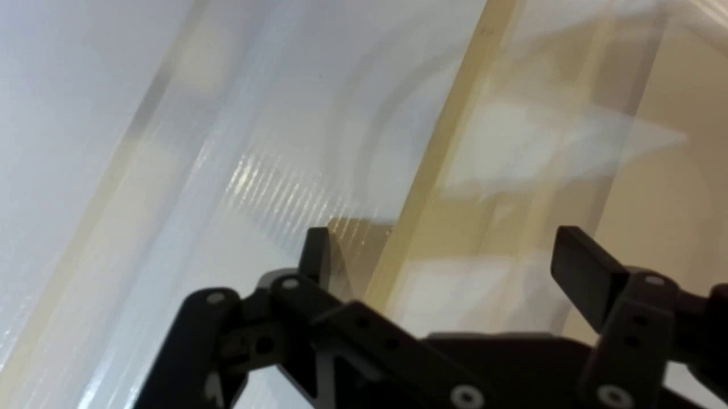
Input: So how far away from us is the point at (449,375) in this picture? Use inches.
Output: 2.9 in
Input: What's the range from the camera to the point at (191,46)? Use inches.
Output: 7.7 in
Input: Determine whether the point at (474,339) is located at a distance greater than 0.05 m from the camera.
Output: Yes
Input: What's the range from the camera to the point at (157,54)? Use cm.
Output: 19.4 cm
